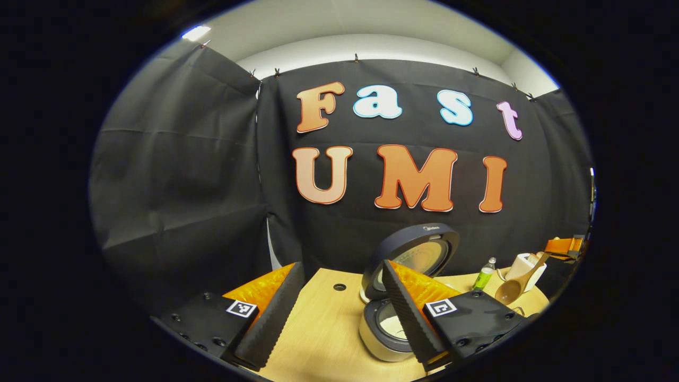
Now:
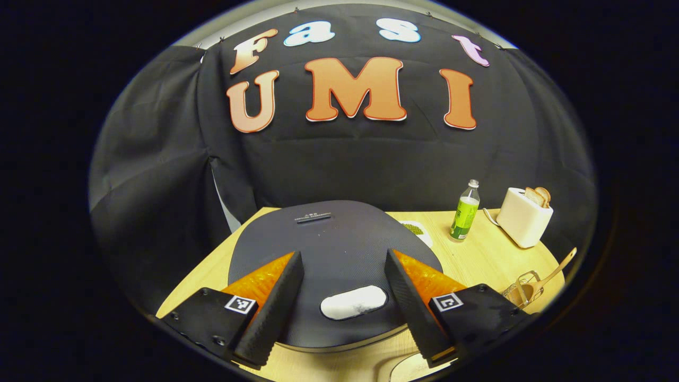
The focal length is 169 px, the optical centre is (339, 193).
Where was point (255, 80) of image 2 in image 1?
[327, 152]
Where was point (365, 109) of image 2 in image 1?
[423, 201]
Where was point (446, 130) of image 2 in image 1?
[479, 215]
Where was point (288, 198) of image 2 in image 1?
[343, 262]
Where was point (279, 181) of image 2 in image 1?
[338, 248]
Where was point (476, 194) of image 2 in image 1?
[493, 267]
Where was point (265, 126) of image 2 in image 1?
[333, 201]
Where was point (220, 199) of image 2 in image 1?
[271, 252]
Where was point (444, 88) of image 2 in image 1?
[484, 177]
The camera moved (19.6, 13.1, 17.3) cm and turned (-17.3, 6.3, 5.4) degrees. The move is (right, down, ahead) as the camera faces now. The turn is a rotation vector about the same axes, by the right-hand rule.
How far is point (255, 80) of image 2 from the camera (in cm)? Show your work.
In image 1: (327, 152)
Lens distortion: too large to triangulate
Depth by eye ≈ 52.9 cm
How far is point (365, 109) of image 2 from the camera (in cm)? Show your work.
In image 1: (423, 201)
Lens distortion: too large to triangulate
Depth by eye ≈ 52.1 cm
